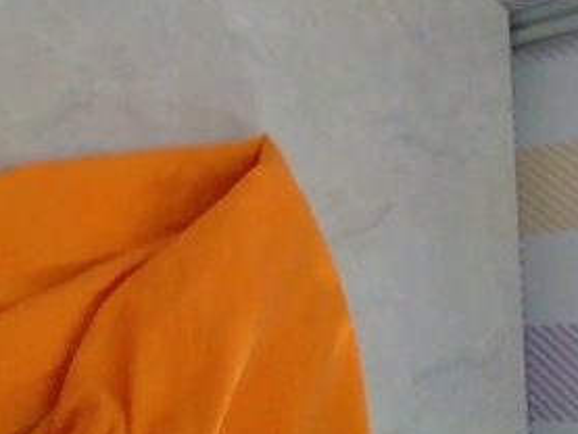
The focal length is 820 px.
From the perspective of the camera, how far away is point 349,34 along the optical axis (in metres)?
0.577

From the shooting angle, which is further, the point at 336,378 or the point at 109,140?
the point at 336,378

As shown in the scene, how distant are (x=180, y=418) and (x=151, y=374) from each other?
0.071ft

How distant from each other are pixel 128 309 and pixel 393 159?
12.67 inches

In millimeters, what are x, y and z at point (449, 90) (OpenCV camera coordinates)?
(129, -104, 702)

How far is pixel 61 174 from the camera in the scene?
33.7 cm

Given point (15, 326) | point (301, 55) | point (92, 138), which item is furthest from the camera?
point (301, 55)

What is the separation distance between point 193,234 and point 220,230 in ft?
0.044

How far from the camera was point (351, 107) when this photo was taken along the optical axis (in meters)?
0.568

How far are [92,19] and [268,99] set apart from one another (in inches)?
5.43

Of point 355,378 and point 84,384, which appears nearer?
point 84,384

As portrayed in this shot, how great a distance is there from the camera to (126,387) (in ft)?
1.033

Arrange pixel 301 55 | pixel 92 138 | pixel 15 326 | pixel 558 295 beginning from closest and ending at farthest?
pixel 15 326 → pixel 92 138 → pixel 301 55 → pixel 558 295

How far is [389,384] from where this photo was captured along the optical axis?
0.562m

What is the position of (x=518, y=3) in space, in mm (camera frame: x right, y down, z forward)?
(217, -206, 830)

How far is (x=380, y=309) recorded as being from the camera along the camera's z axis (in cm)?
56.7

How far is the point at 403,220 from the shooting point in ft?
1.996

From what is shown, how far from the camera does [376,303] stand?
56.2 centimetres

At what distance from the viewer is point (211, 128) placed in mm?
442

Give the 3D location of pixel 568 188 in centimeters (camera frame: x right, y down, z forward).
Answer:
(26.1, -2.6, 82.2)

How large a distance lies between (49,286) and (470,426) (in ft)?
1.425

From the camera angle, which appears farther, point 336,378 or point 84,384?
point 336,378

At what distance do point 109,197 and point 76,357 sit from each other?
0.254 feet
